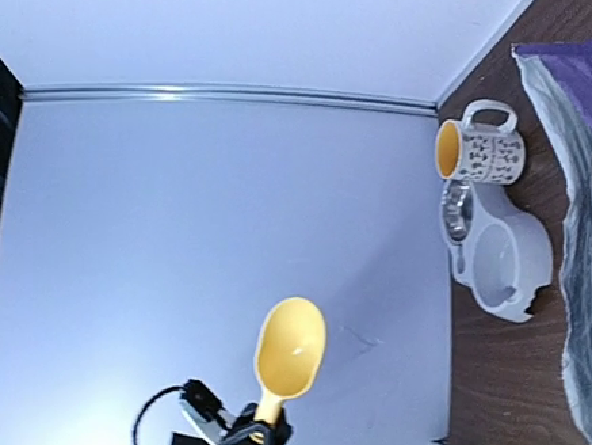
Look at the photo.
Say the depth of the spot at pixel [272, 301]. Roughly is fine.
Roughly 88 centimetres.
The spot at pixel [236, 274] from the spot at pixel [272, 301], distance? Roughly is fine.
Around 9 centimetres, point to point.
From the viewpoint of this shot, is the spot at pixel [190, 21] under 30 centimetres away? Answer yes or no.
No
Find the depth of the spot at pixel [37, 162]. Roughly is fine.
I'd say 88 centimetres.
